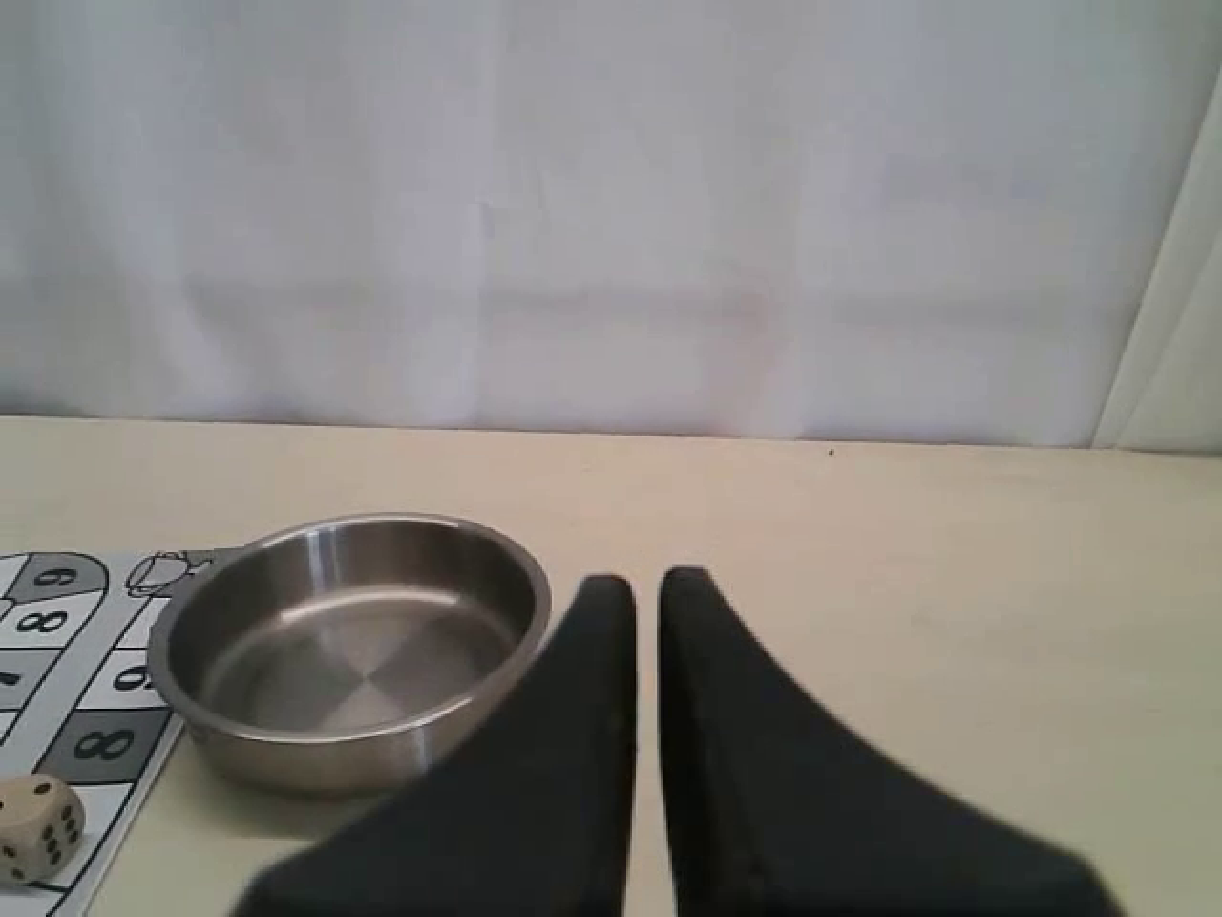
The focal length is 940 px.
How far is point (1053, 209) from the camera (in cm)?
64.1
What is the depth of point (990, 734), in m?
0.440
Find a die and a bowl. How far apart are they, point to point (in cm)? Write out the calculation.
Die: pixel (35, 828), depth ≈ 35.0 cm
Bowl: pixel (344, 747), depth ≈ 36.7 cm
Difference in the image plane ≈ 11.2 cm
Depth difference = 36.7 - 35.0 = 1.7 cm
Straight-line distance = √(difference in the image plane² + depth difference²) = √(11.2² + 1.7²) = 11.3 cm
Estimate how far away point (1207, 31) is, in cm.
58.3
